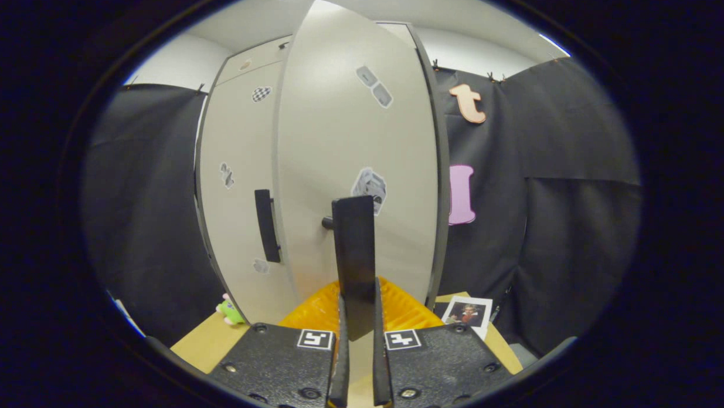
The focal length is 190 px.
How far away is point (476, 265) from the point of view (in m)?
0.891

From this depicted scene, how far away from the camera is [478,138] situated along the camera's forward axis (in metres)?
0.795

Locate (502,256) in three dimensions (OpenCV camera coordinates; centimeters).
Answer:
(84.7, 35.2, 86.2)

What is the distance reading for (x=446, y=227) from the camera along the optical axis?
29.6cm

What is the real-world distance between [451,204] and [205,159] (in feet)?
3.153

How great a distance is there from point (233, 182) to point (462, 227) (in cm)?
97.9

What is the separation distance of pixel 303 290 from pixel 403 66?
377 millimetres

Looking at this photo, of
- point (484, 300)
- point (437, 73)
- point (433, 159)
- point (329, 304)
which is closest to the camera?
point (329, 304)

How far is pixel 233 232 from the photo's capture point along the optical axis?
33.3 cm

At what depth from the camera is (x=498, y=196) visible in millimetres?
823

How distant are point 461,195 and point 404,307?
0.878 m

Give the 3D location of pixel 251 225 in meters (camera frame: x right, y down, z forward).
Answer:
(-0.221, 0.048, 0.327)

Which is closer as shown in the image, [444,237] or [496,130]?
[444,237]

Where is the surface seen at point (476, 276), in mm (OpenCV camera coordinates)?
(690, 492, 902)

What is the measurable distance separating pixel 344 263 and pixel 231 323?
0.783 metres

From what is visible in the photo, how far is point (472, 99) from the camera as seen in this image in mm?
763

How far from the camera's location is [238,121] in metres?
0.293

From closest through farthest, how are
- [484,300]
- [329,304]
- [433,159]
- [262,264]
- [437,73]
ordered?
[329,304] → [433,159] → [262,264] → [484,300] → [437,73]

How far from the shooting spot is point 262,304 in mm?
373

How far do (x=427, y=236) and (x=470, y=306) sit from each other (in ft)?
1.740

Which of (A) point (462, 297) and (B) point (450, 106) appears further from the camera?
(B) point (450, 106)

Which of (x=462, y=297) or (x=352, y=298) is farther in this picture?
(x=462, y=297)

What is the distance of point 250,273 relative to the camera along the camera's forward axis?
0.352 metres
